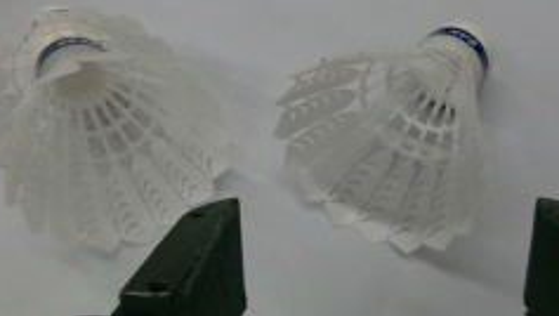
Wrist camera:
depth order the spot at pixel [390, 225] vs the spot at pixel [114, 192] - farther = The spot at pixel [114, 192].
camera-to-spot at pixel [329, 196] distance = 6.7 in.
the spot at pixel [324, 142] z-depth = 6.8 in.
the spot at pixel [36, 255] z distance from camera = 7.0 in.
the spot at pixel [423, 166] z distance from camera = 6.6 in.
d(the spot at pixel [423, 166], the spot at pixel [324, 142]) = 1.3 in.
